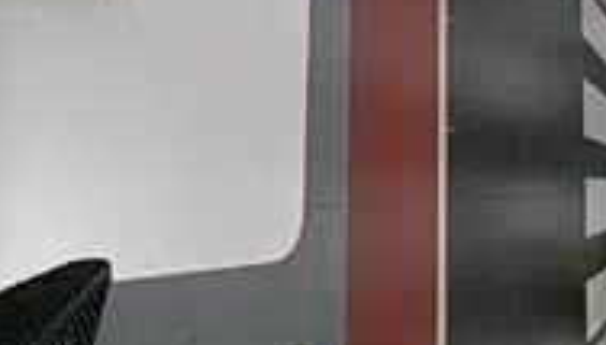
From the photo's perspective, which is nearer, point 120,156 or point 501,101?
point 120,156

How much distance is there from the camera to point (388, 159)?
267.2 cm

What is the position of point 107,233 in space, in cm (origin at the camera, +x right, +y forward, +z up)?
(-10.9, 41.6, -3.4)

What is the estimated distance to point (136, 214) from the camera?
43.4cm

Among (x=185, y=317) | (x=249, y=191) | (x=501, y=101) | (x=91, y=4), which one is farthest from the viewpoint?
(x=501, y=101)

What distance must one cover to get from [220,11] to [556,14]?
533.1cm

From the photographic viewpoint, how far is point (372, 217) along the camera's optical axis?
2.547 meters

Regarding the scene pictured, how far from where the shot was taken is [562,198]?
5389 millimetres

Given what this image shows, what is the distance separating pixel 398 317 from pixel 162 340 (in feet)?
4.299

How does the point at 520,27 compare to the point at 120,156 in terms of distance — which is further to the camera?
the point at 520,27

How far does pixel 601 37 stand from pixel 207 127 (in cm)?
769.8

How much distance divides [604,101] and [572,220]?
221.3 centimetres

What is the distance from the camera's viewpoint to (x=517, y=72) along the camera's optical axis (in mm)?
4312

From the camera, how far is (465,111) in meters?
3.450

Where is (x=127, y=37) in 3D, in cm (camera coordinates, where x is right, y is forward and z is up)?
(-10.4, 42.5, 8.2)

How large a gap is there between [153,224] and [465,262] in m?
3.150

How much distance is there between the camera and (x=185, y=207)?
1.537 ft

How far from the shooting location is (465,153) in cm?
344.6

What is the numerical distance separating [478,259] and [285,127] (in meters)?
3.210

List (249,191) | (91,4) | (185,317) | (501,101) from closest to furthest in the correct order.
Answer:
(91,4)
(249,191)
(185,317)
(501,101)

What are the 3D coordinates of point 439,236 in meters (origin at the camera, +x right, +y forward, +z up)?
(0.621, 3.145, -0.287)

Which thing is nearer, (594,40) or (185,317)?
(185,317)

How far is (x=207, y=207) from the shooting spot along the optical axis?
0.487 m
